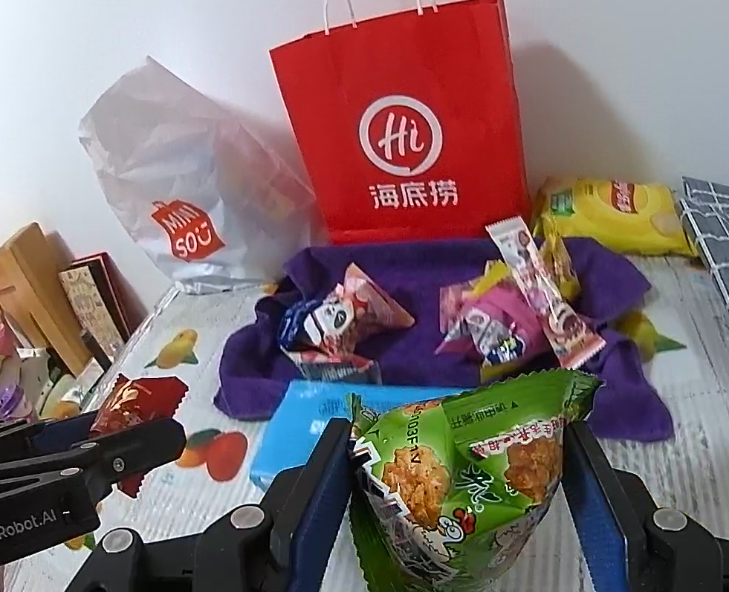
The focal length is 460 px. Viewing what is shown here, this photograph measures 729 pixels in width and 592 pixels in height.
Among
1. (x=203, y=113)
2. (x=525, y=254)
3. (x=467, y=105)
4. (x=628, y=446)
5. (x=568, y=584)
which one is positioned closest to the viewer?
(x=568, y=584)

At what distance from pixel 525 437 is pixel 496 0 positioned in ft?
1.334

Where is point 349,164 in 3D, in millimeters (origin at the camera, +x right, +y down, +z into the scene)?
(-19, -136, 465)

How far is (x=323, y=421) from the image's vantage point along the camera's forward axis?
293mm

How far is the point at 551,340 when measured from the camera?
31.5 centimetres

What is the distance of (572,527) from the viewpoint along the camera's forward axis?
240mm

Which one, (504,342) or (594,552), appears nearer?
(594,552)

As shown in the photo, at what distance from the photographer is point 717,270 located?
31.1 cm

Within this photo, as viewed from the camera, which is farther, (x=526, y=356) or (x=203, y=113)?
(x=203, y=113)

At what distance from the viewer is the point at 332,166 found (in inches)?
18.64

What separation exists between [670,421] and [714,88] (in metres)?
0.412

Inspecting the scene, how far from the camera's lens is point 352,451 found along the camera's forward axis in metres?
0.103

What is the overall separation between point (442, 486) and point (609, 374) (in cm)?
25.4

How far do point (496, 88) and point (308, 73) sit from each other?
0.182 meters

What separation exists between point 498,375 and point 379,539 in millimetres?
252

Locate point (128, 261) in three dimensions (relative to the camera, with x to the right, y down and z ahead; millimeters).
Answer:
(-488, -72, 847)

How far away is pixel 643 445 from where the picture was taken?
264 millimetres

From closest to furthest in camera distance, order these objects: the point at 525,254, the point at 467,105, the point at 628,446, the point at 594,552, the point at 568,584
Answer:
the point at 594,552 < the point at 568,584 < the point at 628,446 < the point at 525,254 < the point at 467,105

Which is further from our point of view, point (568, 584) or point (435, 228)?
point (435, 228)

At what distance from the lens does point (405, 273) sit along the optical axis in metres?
0.496

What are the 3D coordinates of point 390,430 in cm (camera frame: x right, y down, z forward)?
(0.5, 3.0, 10.0)

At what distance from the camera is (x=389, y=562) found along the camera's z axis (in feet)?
0.320

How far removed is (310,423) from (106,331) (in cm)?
79.0
